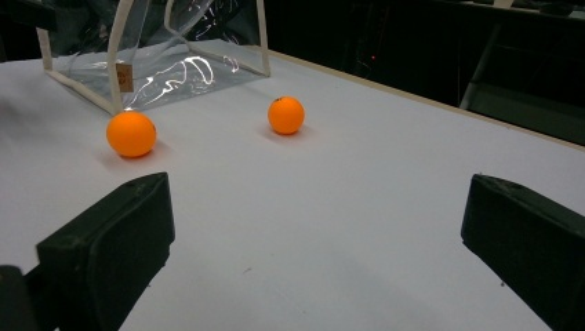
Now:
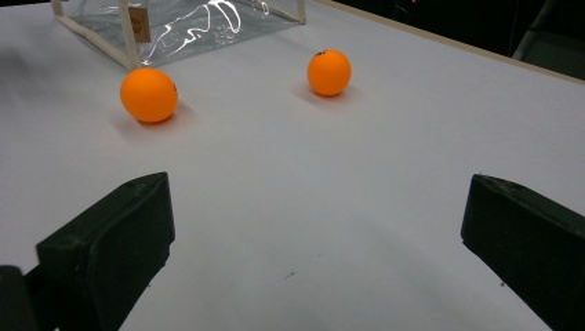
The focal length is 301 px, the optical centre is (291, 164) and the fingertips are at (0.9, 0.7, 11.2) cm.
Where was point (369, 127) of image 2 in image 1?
[320, 158]
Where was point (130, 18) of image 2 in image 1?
[116, 72]
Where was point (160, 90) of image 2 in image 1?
[141, 130]
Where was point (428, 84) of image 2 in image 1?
[372, 124]
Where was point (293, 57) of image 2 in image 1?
[258, 104]
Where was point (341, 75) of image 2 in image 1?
[296, 116]
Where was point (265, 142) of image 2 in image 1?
[231, 171]
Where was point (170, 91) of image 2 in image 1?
[150, 131]
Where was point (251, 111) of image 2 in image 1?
[220, 146]
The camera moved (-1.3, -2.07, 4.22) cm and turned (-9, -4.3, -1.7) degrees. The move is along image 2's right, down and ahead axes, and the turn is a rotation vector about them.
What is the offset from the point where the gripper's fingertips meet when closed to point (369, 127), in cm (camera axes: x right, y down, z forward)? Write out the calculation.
In image 1: (320, 158)
Lens distortion: small
Without the rotation = (320, 158) rotated by (9, 4.3, 1.7) degrees = (345, 111)
Shift in x = 345 − 369 = -24 px
Pixels from centre = 345 − 291 = 54 px
Depth = (focal length × move right − pixels from centre × move ahead) ÷ shift = (301 × (-1.3) − 54 × 4.22) ÷ (-24) = (-391.3 − 227.88) ÷ (-24) = -619.18 ÷ (-24) = 25.8 cm
Right of the camera = (x − centre x) × depth ÷ focal length = (369 − 291) × 25.8 ÷ 301 = 6.7 cm
Down from the camera = (y − centre y) × depth ÷ focal length = (127 − 164) × 25.8 ÷ 301 = -3.2 cm
From the fingertips = (right, down, depth) − fingertips = (6.7, -3.2, 25.8) − (0.9, 0.7, 11.2) = (5.8, -3.9, 14.6) cm
Between the fingers? no
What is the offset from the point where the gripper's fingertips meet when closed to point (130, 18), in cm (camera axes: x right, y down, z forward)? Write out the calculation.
In image 1: (116, 72)
Lens distortion: small
Without the rotation = (116, 72) rotated by (9, 4.3, 1.7) degrees = (139, 17)
Shift in x = 139 − 130 = 9 px, too small to triangulate
Estimated depth ≈ 27.6 cm
Right of the camera ≈ -15.0 cm
Down from the camera ≈ -13.6 cm
From the fingertips = (right, down, depth) − fingertips = (-15.0, -13.6, 27.6) − (0.9, 0.7, 11.2) = (-15.9, -14.3, 16.4) cm
Between the fingers? no
